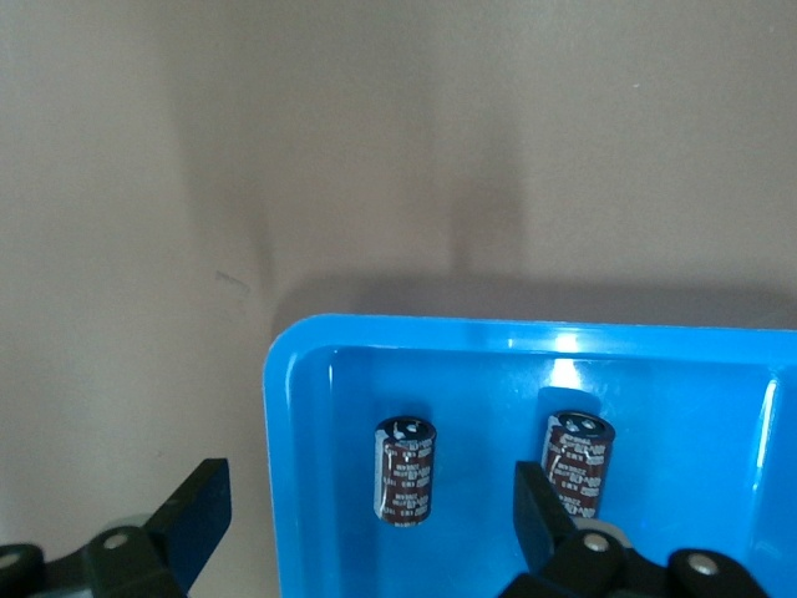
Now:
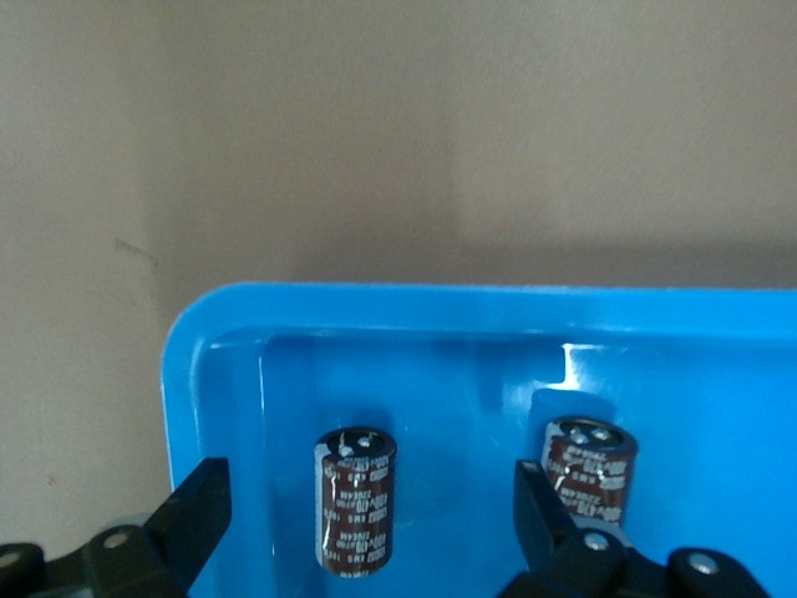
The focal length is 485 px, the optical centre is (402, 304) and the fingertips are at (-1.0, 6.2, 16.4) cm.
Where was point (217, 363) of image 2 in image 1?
[303, 369]
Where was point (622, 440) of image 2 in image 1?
[603, 429]
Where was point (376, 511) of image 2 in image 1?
[422, 479]
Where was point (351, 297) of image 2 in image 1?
[407, 327]
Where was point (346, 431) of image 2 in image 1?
[398, 420]
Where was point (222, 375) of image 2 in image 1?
[306, 378]
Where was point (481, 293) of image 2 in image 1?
[503, 325]
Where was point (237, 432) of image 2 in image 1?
[313, 418]
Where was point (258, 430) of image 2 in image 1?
[328, 416]
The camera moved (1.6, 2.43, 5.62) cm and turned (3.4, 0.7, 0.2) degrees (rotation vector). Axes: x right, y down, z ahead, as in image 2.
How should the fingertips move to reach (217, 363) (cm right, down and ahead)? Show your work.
Match in image 1: (303, 369)
Lens distortion: small
With the camera's turn undone = (303, 369) rotated by (-3.4, -0.7, -0.2) degrees = (296, 399)
Shift in x = 296 - 217 = 79 px
Pixels from centre = 296 - 402 = -106 px
Depth = (focal length * move right - pixels from centre * move ahead) / shift = (485 * 1.6 - (-106) * 5.62) / 79 = (776 - (-595.72)) / 79 = 1371.72 / 79 = 17.4 cm
Right of the camera = (x - centre x) * depth / focal length = (217 - 402) * 17.4 / 485 = -6.6 cm
Down from the camera = (y - centre y) * depth / focal length = (363 - 304) * 17.4 / 485 = 2.1 cm
From the fingertips = (right, down, depth) - fingertips = (-6.6, 2.1, 17.4) - (-1.0, 6.2, 16.4) = (-5.6, -4.1, 1.0) cm
Between the fingers? no
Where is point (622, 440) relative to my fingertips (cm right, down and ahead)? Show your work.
Match in image 1: (603, 429)
Lens distortion: small
With the camera's turn undone = (603, 429) rotated by (-3.4, -0.7, -0.2) degrees = (600, 459)
Shift in x = 600 - 622 = -22 px
Pixels from centre = 600 - 402 = 198 px
Depth = (focal length * move right - pixels from centre * move ahead) / shift = (485 * 1.6 - 198 * 5.62) / (-22) = (776 - 1112.76) / (-22) = -336.76 / (-22) = 15.3 cm
Right of the camera = (x - centre x) * depth / focal length = (622 - 402) * 15.3 / 485 = 6.9 cm
Down from the camera = (y - centre y) * depth / focal length = (440 - 304) * 15.3 / 485 = 4.3 cm
From the fingertips = (right, down, depth) - fingertips = (6.9, 4.3, 15.3) - (-1.0, 6.2, 16.4) = (7.9, -1.9, -1.1) cm
Between the fingers? no
